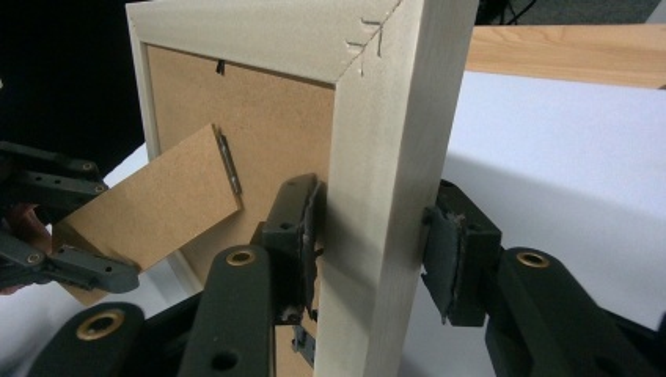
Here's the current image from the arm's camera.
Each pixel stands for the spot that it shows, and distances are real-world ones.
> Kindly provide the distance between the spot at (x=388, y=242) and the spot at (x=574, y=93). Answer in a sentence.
The spot at (x=388, y=242) and the spot at (x=574, y=93) sit about 0.243 m from each other.
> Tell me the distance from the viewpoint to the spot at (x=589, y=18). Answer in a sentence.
From the lens, the spot at (x=589, y=18) is about 1.189 m away.
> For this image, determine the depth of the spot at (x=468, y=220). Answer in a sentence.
From the viewpoint of this photo, the spot at (x=468, y=220) is 0.076 m away.
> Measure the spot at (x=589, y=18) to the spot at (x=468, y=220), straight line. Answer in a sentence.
In the real scene, the spot at (x=589, y=18) and the spot at (x=468, y=220) are separated by 1.538 m, point to point.
